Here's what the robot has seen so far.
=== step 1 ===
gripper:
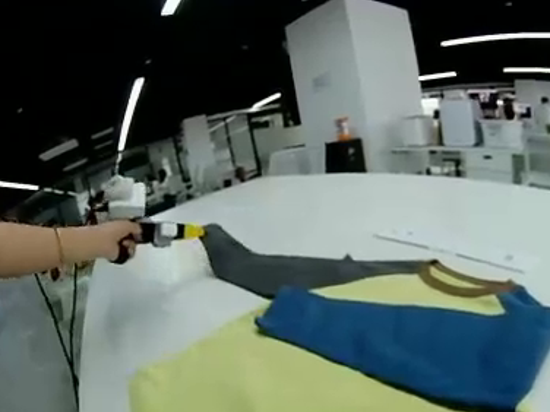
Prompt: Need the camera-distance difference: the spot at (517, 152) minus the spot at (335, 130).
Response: -5.0 ft.

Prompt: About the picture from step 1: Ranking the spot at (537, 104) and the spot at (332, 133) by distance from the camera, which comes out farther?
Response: The spot at (537, 104).

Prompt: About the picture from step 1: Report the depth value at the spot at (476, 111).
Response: 6.9 ft.

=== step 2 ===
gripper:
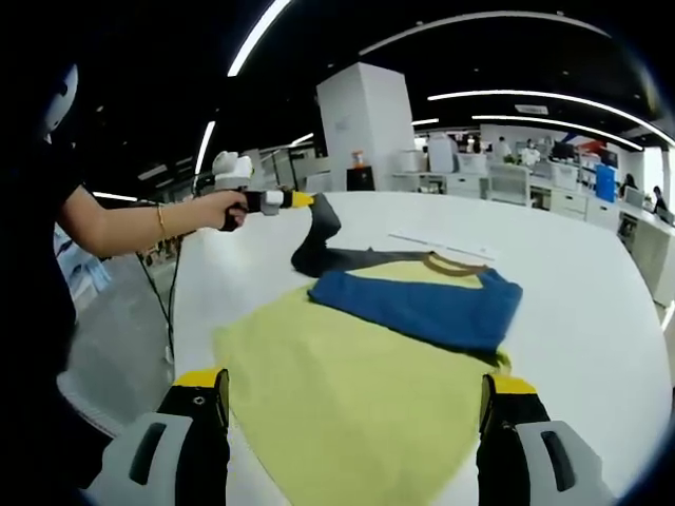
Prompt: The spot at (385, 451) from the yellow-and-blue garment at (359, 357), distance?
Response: 0.4 ft.

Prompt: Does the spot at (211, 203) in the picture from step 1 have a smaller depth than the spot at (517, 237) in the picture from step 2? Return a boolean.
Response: False

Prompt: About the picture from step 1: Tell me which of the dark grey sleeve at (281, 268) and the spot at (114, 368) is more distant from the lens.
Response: The dark grey sleeve at (281, 268).

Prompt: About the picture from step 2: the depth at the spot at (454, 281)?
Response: 1.1 ft.

